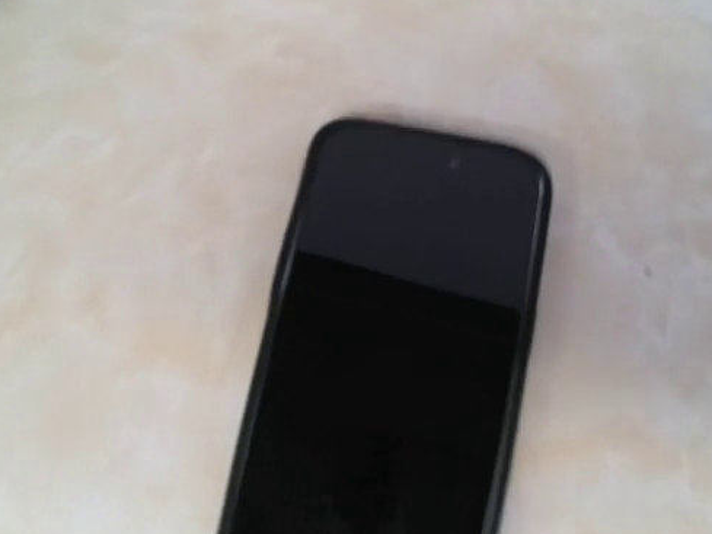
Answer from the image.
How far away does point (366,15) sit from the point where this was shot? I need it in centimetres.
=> The camera is 25.0 cm from point (366,15).
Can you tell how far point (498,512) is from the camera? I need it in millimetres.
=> Roughly 199 mm from the viewpoint.
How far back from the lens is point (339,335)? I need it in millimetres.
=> The camera is 210 mm from point (339,335).
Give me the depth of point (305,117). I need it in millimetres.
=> Maybe 240 mm.
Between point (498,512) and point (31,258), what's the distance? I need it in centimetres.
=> I'd say 16.3 cm.
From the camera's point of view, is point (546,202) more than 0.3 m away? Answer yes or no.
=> no
